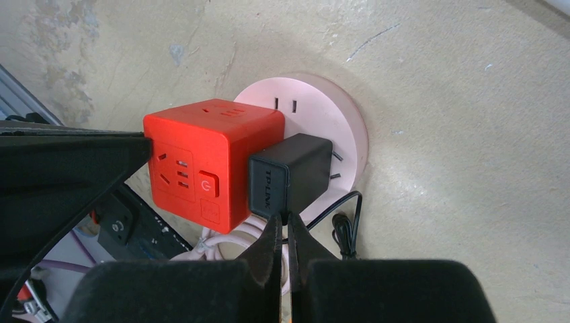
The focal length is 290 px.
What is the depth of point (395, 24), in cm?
16.7
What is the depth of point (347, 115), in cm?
17.3
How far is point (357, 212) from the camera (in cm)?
21.2
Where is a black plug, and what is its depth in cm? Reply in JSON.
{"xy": [290, 166], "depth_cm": 13.9}
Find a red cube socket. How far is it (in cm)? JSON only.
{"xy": [206, 134], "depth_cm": 14.1}
